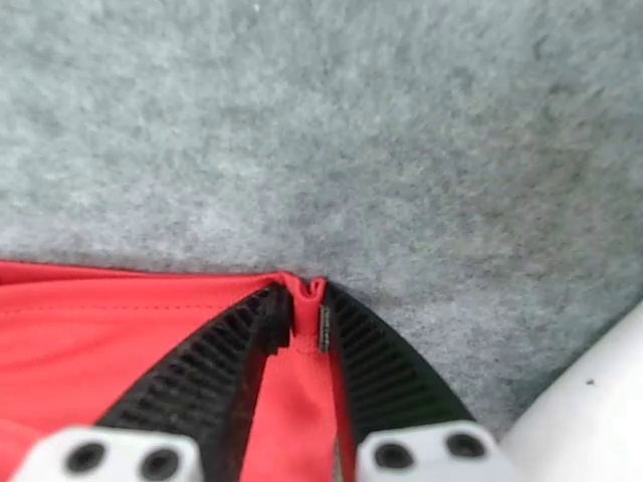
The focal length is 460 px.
From the viewpoint of this photo, the red shirt near (101, 312) is 127 millimetres away.
Comparing the spot at (335, 35) with the spot at (173, 300), the object at greater depth is the spot at (173, 300).
Seen from the camera, the spot at (432, 151) lies at a depth of 99 millimetres.
